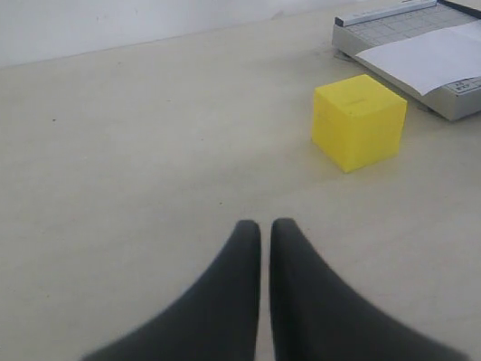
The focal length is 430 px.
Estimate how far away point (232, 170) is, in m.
0.41
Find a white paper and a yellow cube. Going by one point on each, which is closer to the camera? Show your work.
White paper: pixel (436, 59), depth ≈ 49.9 cm
Yellow cube: pixel (357, 115), depth ≈ 36.8 cm
Compare the depths: 36.8 < 49.9
Closer: yellow cube
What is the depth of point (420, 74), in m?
0.47
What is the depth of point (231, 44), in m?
0.63
